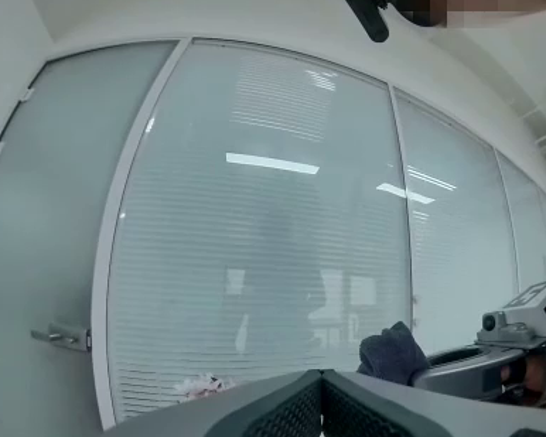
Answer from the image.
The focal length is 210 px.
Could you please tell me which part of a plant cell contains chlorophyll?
The chloroplast
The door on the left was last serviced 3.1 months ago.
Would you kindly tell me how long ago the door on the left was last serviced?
3.1 months ago
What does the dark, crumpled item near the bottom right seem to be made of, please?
Fabric
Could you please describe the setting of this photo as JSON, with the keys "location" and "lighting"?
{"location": "indoor room, possibly an office", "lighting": "bright"}
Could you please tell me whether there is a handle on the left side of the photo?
Yes, there is.
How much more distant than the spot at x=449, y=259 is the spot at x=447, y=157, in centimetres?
around 22.6 centimeters
